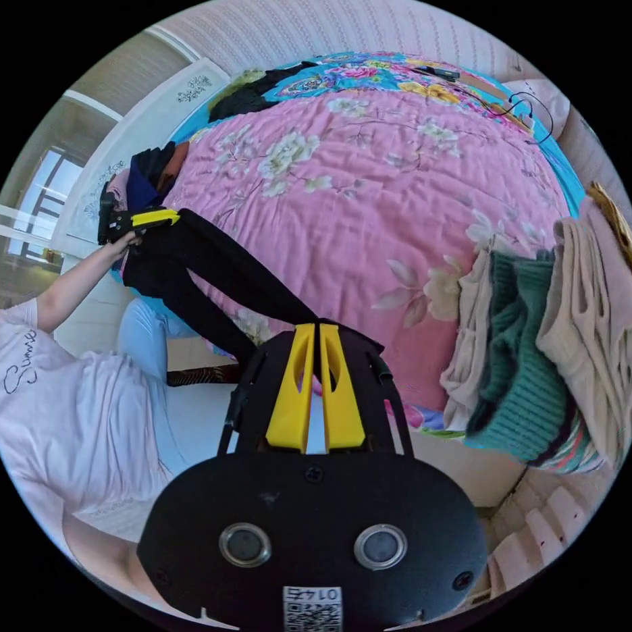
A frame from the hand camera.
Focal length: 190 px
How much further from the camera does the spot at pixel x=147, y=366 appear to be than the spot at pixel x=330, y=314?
158mm
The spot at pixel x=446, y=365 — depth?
218mm
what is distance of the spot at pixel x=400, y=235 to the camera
259mm
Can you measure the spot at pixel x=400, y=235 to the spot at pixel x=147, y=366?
724mm
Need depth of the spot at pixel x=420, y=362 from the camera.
232mm
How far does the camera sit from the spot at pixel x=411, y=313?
242mm
